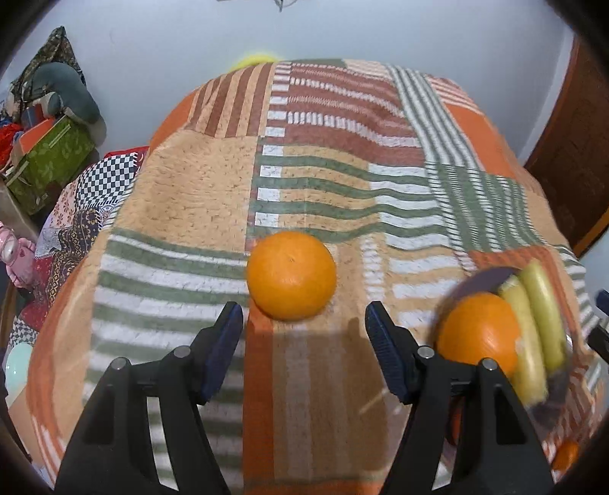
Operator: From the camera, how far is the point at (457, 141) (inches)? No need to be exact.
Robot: 11
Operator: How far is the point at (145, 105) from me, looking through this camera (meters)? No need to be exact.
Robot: 0.79
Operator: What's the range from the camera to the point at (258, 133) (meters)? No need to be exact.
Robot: 0.22
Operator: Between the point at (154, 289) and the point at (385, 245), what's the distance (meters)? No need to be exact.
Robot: 0.19
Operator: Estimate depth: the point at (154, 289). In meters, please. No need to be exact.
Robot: 0.14
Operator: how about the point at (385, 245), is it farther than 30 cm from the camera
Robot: no
